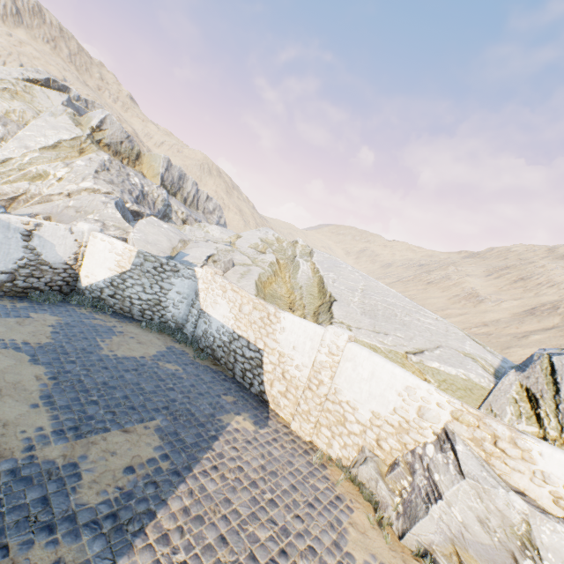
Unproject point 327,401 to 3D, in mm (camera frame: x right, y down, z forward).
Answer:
(1264, 3326, 7855)

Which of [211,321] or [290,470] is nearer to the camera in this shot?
[290,470]

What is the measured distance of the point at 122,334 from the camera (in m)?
10.6

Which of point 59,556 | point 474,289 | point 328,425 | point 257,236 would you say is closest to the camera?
point 59,556

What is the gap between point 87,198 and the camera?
18094 mm

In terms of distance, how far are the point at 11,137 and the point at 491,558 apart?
39315 mm

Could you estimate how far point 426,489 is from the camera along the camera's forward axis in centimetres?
577

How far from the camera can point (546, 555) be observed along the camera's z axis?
181 inches

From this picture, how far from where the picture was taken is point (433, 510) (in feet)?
18.0

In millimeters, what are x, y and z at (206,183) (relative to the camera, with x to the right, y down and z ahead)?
(-20406, -26612, 76375)

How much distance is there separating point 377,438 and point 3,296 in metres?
13.4

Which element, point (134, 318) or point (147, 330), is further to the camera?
point (134, 318)

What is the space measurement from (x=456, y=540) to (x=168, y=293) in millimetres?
11646

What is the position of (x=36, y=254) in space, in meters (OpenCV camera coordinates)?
(-9.45, -1.07, 10.86)

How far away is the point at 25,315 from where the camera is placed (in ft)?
31.3

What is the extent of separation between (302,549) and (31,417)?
229 inches

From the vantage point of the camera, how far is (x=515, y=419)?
697cm

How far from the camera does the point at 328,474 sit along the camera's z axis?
6.92 metres

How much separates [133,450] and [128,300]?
8.10 m

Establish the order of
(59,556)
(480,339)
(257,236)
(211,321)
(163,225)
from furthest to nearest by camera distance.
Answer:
(480,339) > (257,236) > (163,225) > (211,321) > (59,556)

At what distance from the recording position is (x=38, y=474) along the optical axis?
15.3 ft

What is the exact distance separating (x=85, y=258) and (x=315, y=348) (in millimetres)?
10851

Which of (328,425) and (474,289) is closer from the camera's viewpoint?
(328,425)
